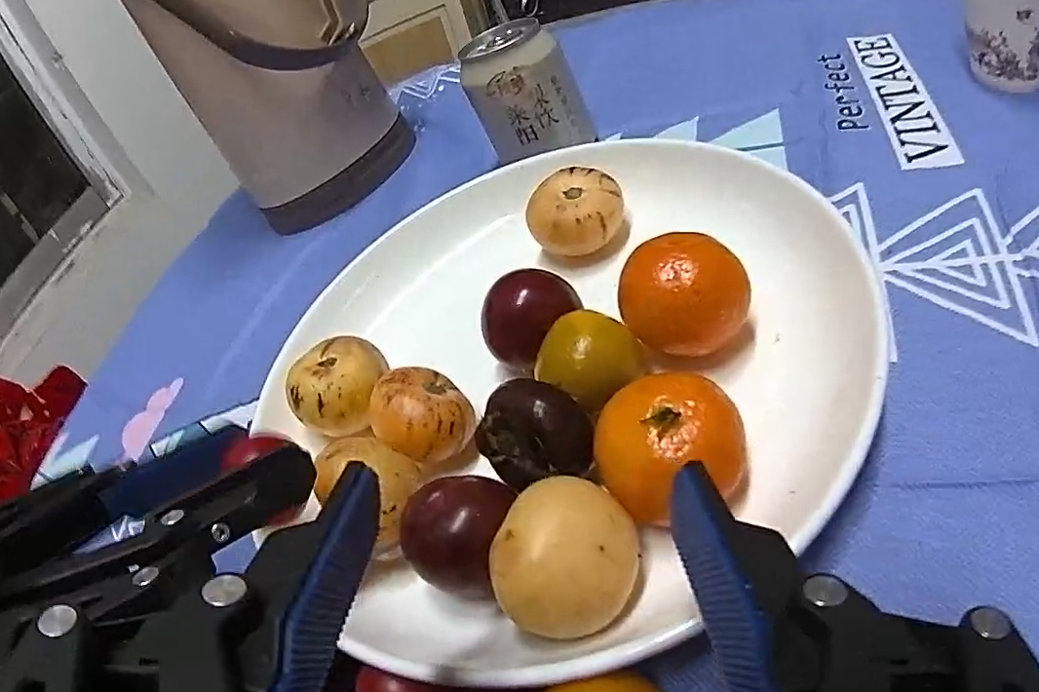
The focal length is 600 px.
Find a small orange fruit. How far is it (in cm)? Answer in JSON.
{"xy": [659, 424], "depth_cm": 15.7}
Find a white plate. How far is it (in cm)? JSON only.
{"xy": [805, 384], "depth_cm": 18.5}
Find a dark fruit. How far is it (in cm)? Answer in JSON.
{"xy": [453, 517], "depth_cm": 16.4}
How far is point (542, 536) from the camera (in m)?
0.146
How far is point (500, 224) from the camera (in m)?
0.314
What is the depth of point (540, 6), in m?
1.270
